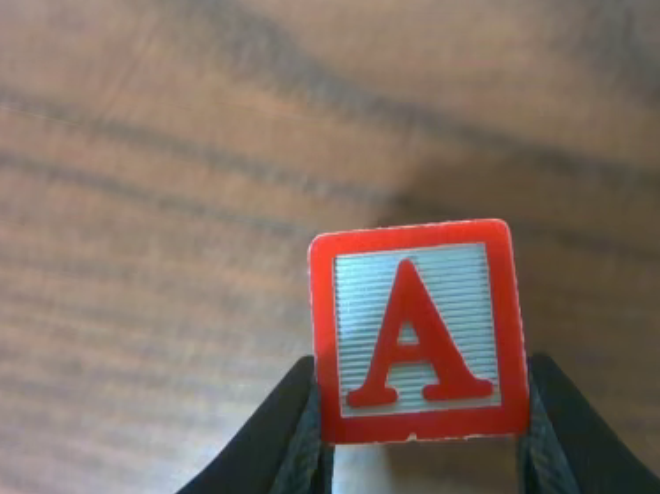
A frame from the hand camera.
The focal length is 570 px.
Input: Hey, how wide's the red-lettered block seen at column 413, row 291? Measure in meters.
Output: approximately 0.030 m
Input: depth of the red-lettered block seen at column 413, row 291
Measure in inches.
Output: approximately 3.3 in
